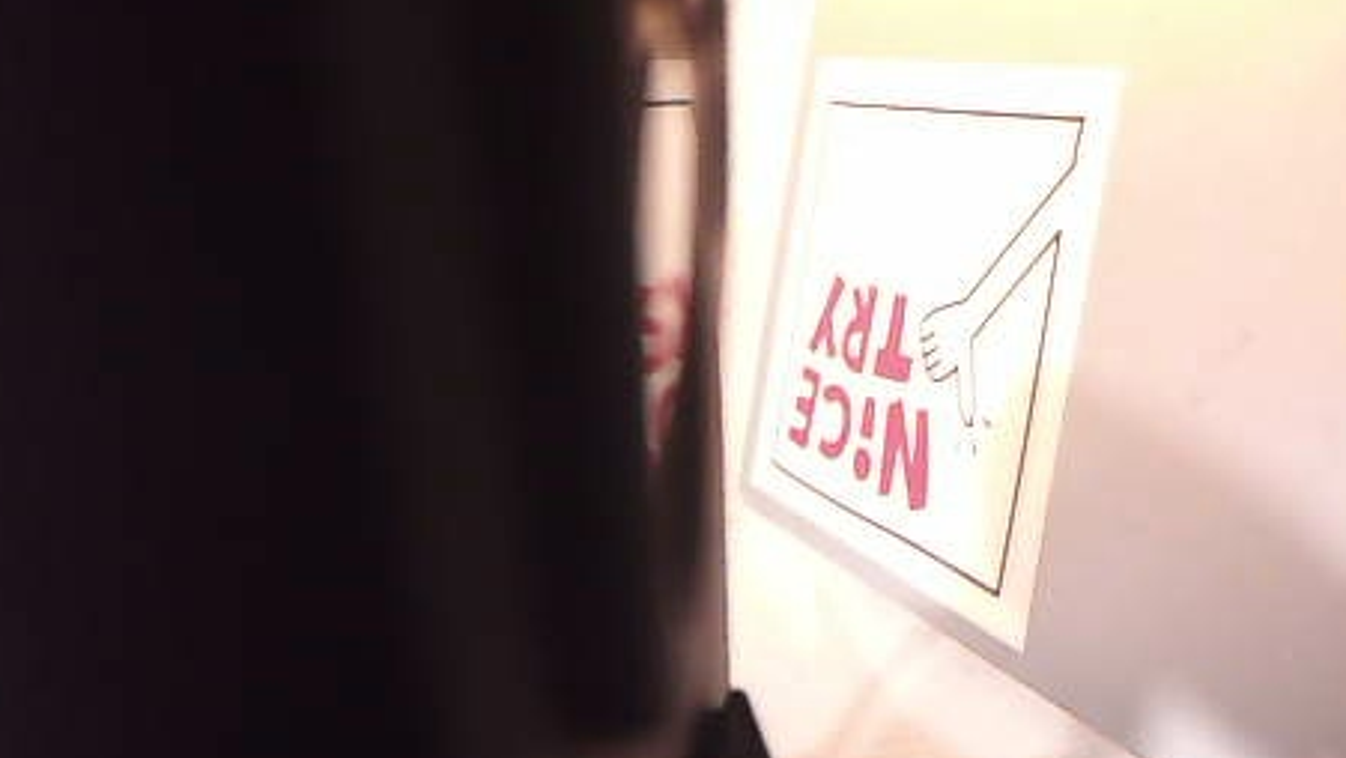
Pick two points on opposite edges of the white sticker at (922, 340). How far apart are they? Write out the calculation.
Physical size ~ 9.1 cm
Opposite edges: (883, 569), (970, 66)
Size in the image = sqrt((970 - 883)**2 + (569 - 66)**2) = 510 px
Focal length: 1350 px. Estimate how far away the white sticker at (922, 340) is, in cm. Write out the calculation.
Depth = focal length * physical size / size in the image = 1350 * 9.1 / 510 = 24.1 cm
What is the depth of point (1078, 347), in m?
0.21
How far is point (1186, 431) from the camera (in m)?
0.19
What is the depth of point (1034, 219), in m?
0.22
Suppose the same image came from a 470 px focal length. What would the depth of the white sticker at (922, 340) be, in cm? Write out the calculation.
Depth = focal length * physical size / size in the image = 470 * 9.1 / 510 = 8.4 cm
